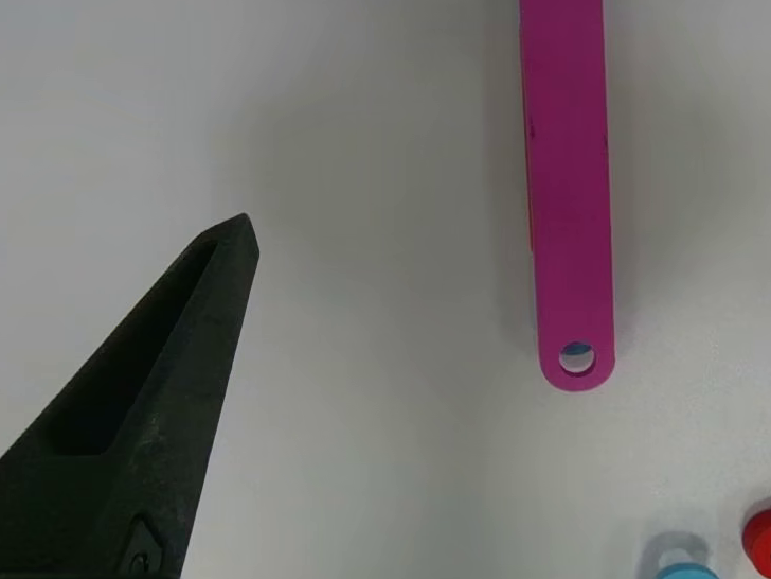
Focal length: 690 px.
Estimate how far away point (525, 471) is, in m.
0.199
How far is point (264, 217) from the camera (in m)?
0.189
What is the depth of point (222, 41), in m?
0.182
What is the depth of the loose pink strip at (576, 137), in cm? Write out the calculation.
True size: about 2.0 cm
Edge pixels: (527, 139), (607, 136)
Size in the image = sqrt((607 - 527)^2 + (139 - 136)^2) = 80 px
Distance from the camera = focal length * true size / size in the image = 690 * 2.0 / 80 = 17.2 cm
